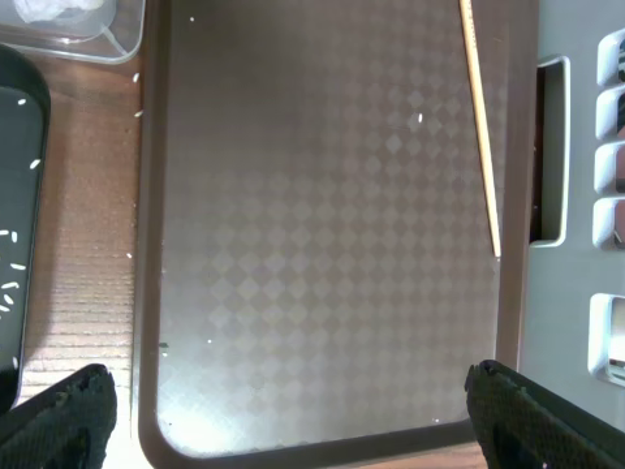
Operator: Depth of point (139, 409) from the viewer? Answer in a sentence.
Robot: Point (139, 409) appears at a camera distance of 24.9 cm.
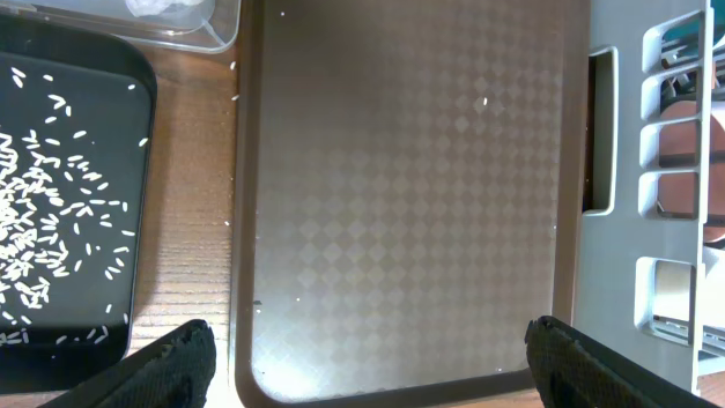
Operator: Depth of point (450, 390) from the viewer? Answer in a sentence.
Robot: Point (450, 390) appears at a camera distance of 31.2 cm.
